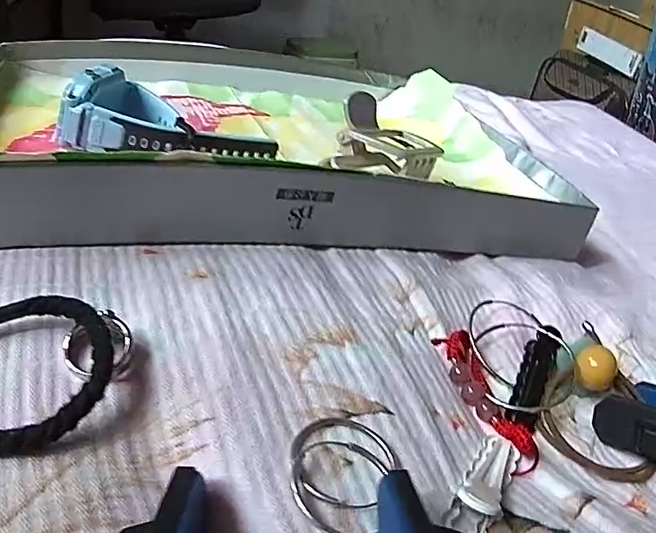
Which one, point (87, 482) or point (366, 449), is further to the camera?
point (366, 449)

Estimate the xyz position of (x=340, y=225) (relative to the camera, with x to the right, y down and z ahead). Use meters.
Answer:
(0.005, -0.017, 0.223)

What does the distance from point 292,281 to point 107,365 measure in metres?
0.085

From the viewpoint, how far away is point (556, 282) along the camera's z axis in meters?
0.254

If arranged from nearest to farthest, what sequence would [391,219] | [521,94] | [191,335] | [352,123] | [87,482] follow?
[87,482]
[191,335]
[391,219]
[352,123]
[521,94]

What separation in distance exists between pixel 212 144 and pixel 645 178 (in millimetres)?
505

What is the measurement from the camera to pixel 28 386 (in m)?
0.122

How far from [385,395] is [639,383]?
0.120 metres

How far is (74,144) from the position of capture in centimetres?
23.5

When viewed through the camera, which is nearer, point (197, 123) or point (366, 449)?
point (366, 449)

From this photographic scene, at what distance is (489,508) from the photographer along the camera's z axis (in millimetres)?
126

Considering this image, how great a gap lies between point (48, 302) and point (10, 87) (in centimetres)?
26.3

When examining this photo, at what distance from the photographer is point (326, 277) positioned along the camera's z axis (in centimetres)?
20.9

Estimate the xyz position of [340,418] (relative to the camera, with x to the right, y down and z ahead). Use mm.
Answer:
(4, 42, 144)

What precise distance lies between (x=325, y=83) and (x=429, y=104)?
0.292 feet

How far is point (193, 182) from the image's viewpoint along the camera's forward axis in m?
0.187

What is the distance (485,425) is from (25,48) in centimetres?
39.3

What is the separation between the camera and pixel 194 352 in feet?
0.488

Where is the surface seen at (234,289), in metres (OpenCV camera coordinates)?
(-0.032, 0.008, 0.183)

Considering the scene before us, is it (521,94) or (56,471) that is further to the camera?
(521,94)

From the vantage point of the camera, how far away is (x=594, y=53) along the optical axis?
1.510 m

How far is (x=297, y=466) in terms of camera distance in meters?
0.123

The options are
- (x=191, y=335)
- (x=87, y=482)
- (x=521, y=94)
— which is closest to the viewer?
(x=87, y=482)
